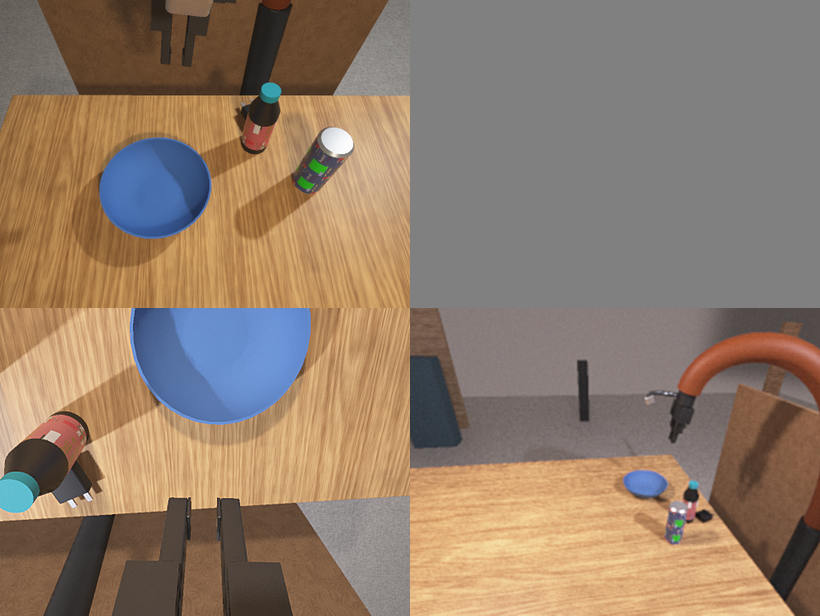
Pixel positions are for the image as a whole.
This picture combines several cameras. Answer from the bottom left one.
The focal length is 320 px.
What's the along-axis gap between the gripper tips and the bottle? In centimeters, please.
Measured along the approach axis, the fingertips are short of the bottle by 10.2 cm.
how far forward along the tool axis is the bowl relative to the finger tips
In centimeters, please.
In the gripper's forward direction, the gap from the tips to the bowl measures 23.8 cm.
What's the fingertip-to-target distance if the target is the plug? In centimeters, please.
The distance separating the plug from the fingertips is 27.1 cm.
How far is the bottle laterally from where the fingertips are? In centimeters, please.
To be in line with the bottle, the fingertips should slide 13.7 cm left.
